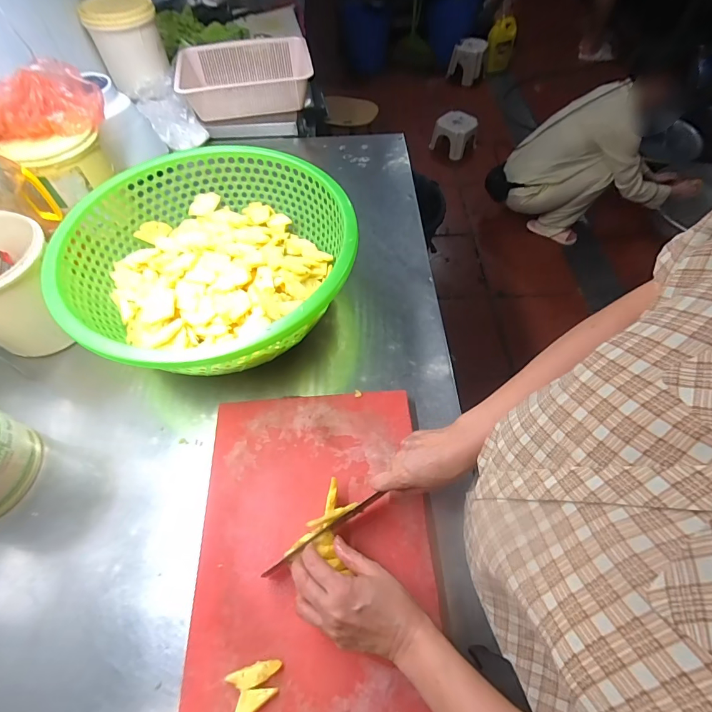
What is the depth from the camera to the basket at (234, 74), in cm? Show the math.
Edges: (173, 87), (313, 70)
Physical size parallel to the image plane ≈ 37.6 cm
Size in pixels = √((313 - 173)² + (87 - 70)²) = 141 px
Focal length ≈ 390 px
Distance = focal length × physical size / size in pixels = 390 × 37.6 / 141 = 104.0 cm
